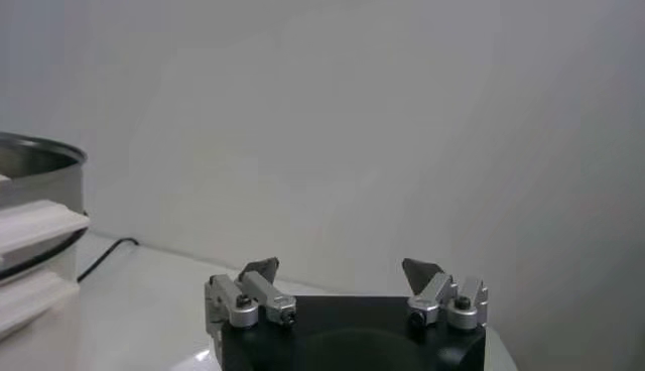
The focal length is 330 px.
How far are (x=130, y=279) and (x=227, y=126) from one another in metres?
0.289

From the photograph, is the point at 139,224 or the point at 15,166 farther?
the point at 139,224

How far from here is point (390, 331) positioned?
0.459 ft

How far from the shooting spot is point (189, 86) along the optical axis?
56.2 centimetres

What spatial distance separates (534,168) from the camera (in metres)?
0.486

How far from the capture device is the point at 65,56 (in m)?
0.596

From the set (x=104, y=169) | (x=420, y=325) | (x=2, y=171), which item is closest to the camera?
(x=420, y=325)

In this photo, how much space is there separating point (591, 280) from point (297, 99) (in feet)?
1.758

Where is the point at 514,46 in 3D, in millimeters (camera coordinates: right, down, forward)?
(265, -197, 461)

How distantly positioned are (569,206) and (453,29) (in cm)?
31.2

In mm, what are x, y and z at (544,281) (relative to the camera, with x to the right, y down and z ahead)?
(344, 149, 515)

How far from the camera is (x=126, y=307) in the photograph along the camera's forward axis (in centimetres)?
44.8

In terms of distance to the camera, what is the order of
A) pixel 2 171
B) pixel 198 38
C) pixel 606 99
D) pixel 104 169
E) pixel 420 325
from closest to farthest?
pixel 420 325
pixel 2 171
pixel 606 99
pixel 198 38
pixel 104 169

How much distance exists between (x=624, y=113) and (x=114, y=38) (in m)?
0.808

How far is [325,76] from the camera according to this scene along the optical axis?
51.7 centimetres

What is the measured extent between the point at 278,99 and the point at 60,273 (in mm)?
367

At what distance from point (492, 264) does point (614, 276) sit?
0.570 ft

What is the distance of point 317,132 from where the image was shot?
534mm

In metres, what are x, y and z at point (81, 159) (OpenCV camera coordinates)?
(-0.261, -0.029, 0.349)

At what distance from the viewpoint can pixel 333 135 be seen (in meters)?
0.531

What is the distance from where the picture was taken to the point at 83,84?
59.9 cm

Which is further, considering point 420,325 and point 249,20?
point 249,20

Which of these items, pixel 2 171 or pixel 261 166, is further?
pixel 261 166
